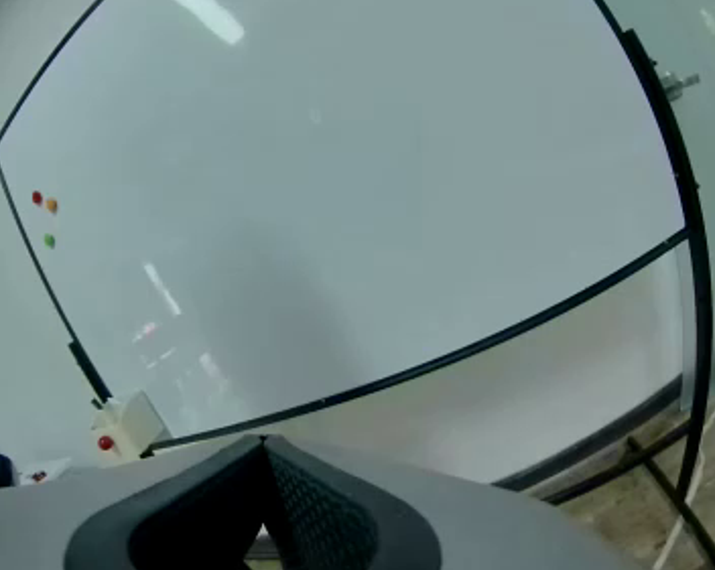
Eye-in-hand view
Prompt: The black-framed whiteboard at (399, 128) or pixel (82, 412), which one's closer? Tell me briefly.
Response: That would be the black-framed whiteboard at (399, 128).

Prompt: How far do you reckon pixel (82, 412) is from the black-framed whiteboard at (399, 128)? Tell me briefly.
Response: The distance is about 1175 millimeters.

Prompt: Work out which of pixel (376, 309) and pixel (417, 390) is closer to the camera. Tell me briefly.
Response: The nearer one is pixel (376, 309).

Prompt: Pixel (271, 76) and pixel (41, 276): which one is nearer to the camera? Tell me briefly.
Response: pixel (271, 76)

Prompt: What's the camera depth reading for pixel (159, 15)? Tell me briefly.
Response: Roughly 337 millimeters.

